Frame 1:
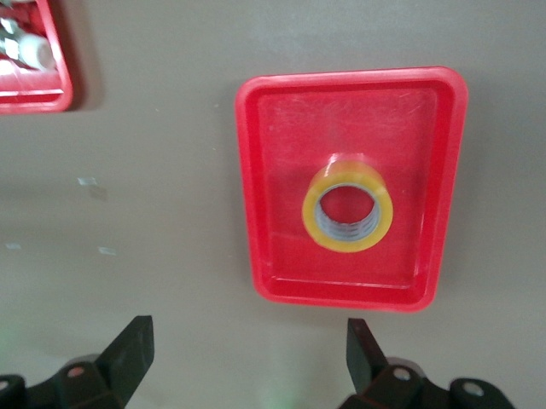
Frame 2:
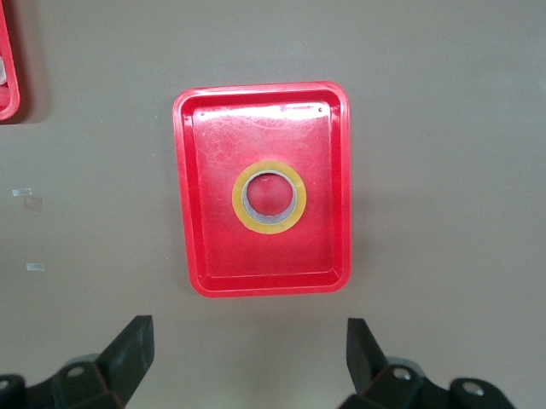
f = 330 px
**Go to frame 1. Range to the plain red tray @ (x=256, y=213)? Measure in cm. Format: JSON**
{"result_cm": 46.8}

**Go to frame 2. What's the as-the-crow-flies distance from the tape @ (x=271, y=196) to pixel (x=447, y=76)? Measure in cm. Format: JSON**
{"result_cm": 33.3}

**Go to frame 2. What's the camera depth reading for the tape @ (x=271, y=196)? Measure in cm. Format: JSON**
{"result_cm": 54.3}

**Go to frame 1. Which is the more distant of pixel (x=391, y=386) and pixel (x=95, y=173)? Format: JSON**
{"result": "pixel (x=95, y=173)"}

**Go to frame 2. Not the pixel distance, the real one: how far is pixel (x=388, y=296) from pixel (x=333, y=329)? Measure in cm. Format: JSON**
{"result_cm": 11.2}

